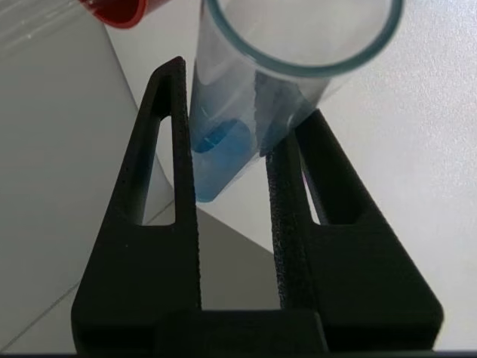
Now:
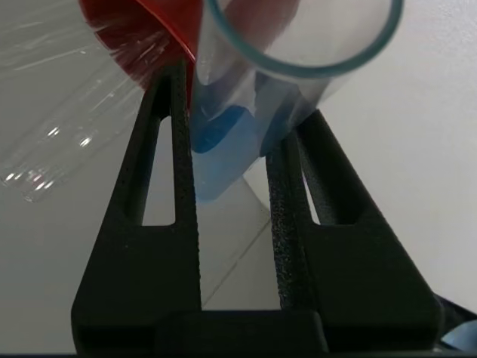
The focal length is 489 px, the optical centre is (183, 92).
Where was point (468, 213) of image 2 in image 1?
hidden
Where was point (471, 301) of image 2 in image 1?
hidden
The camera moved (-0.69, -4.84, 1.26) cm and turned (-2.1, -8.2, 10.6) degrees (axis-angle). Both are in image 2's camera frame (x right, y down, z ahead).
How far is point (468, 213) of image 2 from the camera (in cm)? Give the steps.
Same point in image 1: hidden, so can't triangulate
Depth by eye ≈ 29.7 cm
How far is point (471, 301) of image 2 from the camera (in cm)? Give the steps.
Same point in image 1: hidden, so can't triangulate
Depth by eye ≈ 37.6 cm
